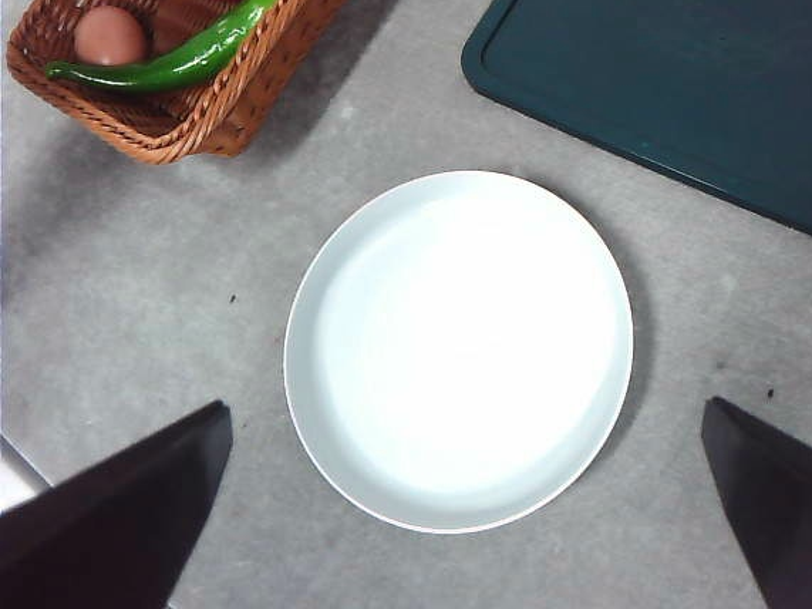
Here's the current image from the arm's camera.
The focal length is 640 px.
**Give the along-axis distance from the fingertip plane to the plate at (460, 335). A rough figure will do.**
20 centimeters

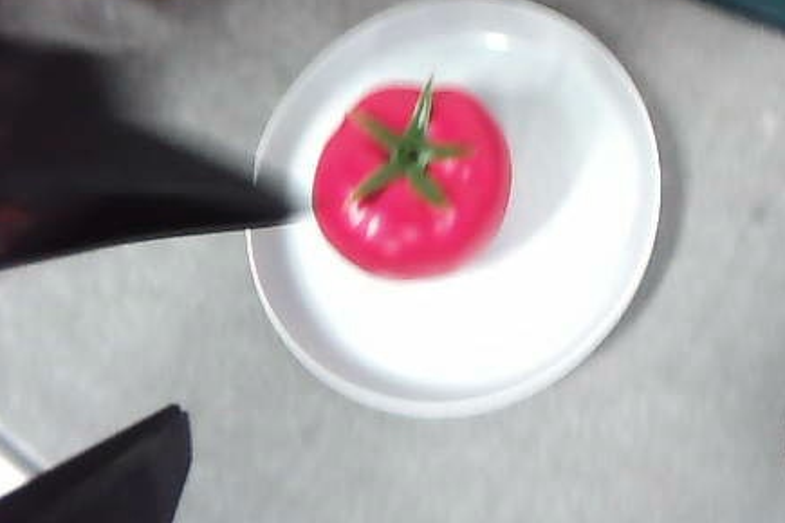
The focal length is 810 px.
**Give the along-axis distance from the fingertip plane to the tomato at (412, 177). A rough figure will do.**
20 centimeters

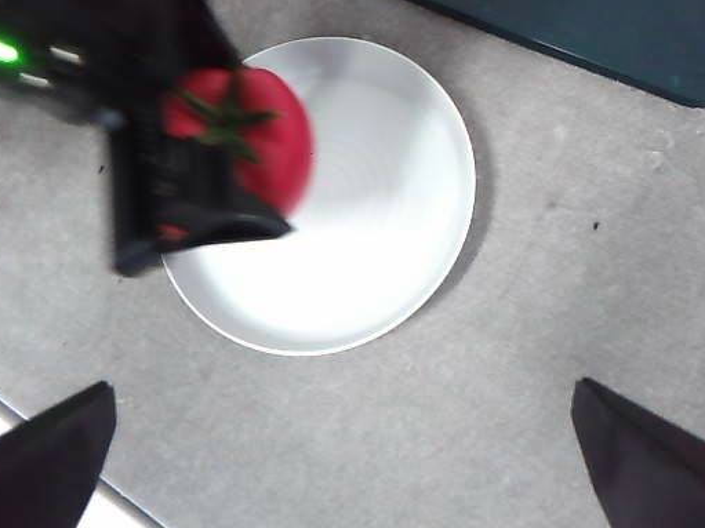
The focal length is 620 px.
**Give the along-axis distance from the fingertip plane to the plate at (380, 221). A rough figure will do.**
22 centimeters

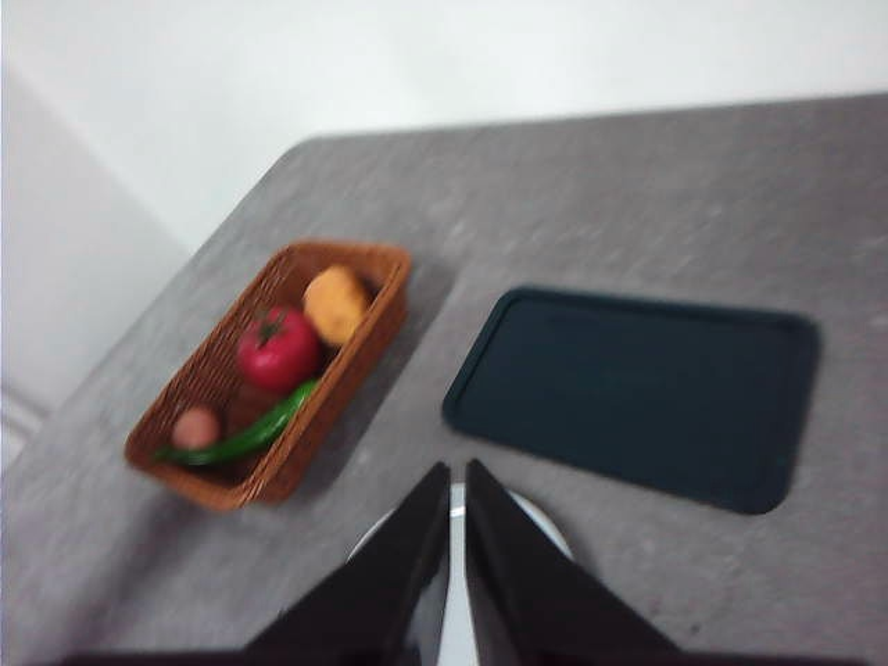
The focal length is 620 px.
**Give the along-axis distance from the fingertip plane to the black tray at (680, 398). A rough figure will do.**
31 centimeters

